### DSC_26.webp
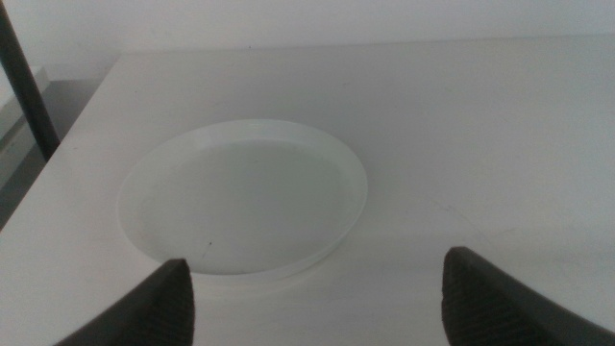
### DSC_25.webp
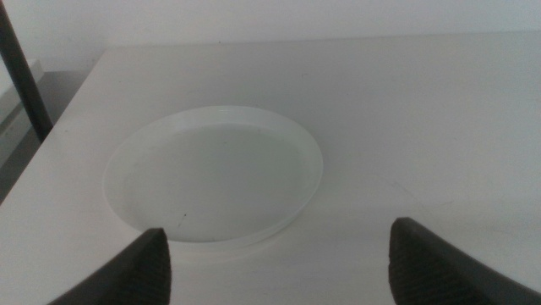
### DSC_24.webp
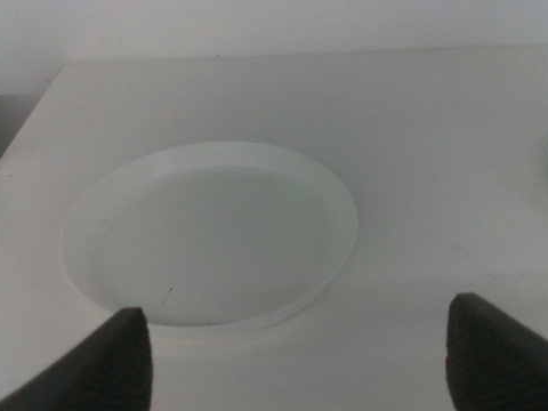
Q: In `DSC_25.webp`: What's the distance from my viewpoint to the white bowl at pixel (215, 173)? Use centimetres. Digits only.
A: 34.7
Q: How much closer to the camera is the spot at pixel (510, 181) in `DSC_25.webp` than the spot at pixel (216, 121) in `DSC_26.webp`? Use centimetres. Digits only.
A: 11.9
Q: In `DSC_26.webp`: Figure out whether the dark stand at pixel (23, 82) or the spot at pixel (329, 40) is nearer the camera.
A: dark stand at pixel (23, 82)
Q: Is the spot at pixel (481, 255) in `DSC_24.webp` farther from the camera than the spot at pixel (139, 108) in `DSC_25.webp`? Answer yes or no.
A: No
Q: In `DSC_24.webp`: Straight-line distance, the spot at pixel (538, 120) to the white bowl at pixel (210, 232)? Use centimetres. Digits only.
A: 32.2
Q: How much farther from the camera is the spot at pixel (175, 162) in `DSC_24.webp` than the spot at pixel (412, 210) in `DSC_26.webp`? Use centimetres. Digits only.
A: 6.8
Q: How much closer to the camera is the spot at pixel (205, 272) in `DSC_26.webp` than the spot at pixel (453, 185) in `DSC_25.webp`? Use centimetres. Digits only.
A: 4.6
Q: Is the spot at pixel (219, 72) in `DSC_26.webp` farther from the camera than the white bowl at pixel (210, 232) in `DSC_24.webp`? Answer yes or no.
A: Yes
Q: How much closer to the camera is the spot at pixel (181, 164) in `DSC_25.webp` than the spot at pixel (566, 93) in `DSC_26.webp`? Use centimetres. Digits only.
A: 12.3
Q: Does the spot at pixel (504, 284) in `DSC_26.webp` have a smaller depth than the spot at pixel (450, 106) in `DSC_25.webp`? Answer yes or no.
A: Yes
